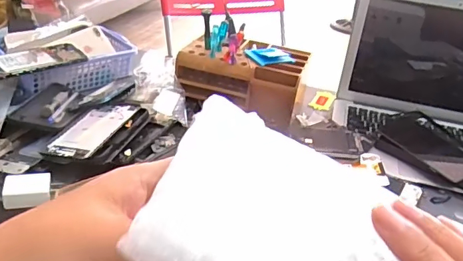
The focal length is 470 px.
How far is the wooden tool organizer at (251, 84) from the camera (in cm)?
80.9
